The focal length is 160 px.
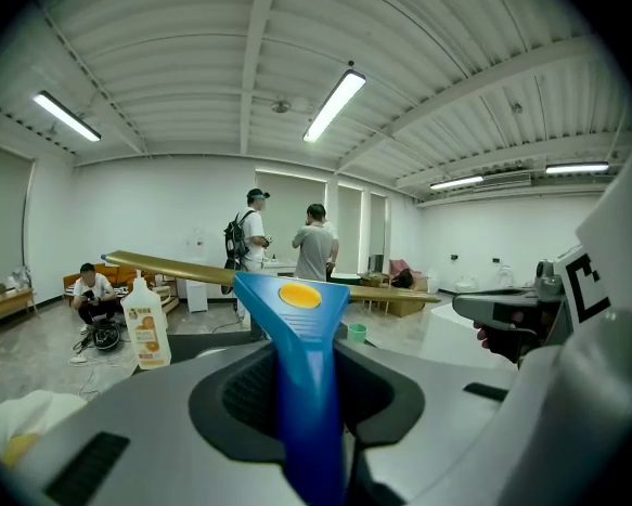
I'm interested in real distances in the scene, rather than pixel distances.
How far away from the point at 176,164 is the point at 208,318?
3.143 meters

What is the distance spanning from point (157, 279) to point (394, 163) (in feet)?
19.012

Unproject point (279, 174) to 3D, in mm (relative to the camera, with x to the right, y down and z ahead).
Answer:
(-827, -1810, 3544)

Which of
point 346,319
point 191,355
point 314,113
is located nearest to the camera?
point 191,355

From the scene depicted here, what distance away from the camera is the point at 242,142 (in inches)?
98.36

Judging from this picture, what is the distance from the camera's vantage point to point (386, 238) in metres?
4.921

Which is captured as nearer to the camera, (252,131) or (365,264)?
(252,131)

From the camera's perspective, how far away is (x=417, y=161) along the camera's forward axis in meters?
3.316

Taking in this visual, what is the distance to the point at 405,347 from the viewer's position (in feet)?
6.527

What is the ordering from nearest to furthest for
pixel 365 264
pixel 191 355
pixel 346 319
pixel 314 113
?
1. pixel 191 355
2. pixel 314 113
3. pixel 346 319
4. pixel 365 264

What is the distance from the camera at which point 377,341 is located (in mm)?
2132

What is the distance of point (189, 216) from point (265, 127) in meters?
2.216

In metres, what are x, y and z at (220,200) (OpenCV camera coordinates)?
(-1.923, -1.083, 2.967)

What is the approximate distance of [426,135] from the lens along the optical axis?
2.350 m

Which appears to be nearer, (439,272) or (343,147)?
(343,147)

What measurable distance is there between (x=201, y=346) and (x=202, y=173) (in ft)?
11.563

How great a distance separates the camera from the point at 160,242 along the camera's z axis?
2464mm

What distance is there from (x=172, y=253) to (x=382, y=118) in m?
4.447

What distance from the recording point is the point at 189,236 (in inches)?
93.57

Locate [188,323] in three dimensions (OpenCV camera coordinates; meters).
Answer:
(-2.000, 1.104, 2.024)

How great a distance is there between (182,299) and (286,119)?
3.911 metres

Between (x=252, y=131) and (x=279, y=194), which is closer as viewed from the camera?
(x=252, y=131)

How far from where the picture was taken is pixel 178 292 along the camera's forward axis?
8.679 feet
